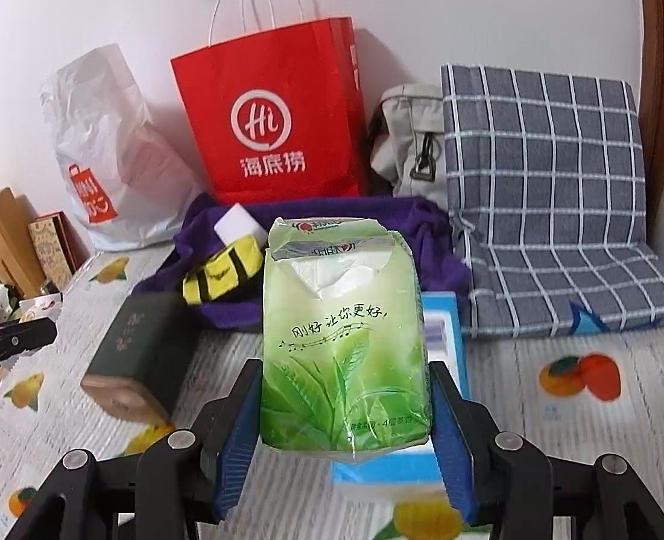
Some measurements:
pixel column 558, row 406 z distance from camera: 0.249 m
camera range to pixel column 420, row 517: 0.210 m
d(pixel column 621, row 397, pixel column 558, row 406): 0.065 m
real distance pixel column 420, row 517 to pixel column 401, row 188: 0.385 m
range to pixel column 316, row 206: 0.502 m
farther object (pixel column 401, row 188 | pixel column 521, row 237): Pixel column 401, row 188
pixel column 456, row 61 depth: 0.464 m
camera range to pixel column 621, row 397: 0.235 m
